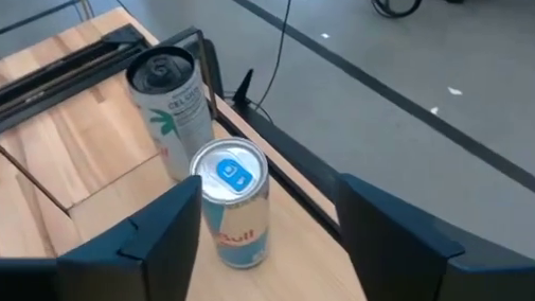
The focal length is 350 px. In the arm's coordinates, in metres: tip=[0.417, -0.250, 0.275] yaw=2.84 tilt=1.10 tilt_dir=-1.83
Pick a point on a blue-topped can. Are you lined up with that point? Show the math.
Blue-topped can: at (233, 199)
Spot straight below the gripper: below the picture
Error right in the picture ≈ -0.024 m
Error up in the picture ≈ 0.052 m
Picture right, in the arm's axes = (cos(yaw), sin(yaw)) = (cos(2.84), sin(2.84)) = (-0.955, 0.297)
Picture up, in the arm's axes = (-sin(yaw), cos(yaw)) = (-0.297, -0.955)
Move = error right × picture right + error up × picture up = -0.024 × (-0.955, 0.297) + 0.052 × (-0.297, -0.955) = (0.007, -0.057) m
Target = tip + move = (0.417, -0.250) + (0.007, -0.057) = (0.424, -0.307) m
Distance to move = √(0.007² + (-0.057)²) = 0.057 m
Lined up (within 0.02 m)? 0.057 ≥ 0.02, so no
